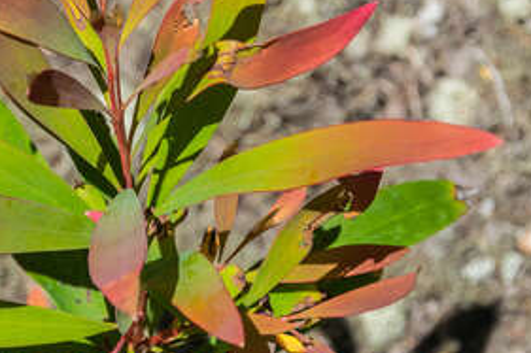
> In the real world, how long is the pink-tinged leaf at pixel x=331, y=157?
0.096 meters
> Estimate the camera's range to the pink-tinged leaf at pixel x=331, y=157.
0.342 meters
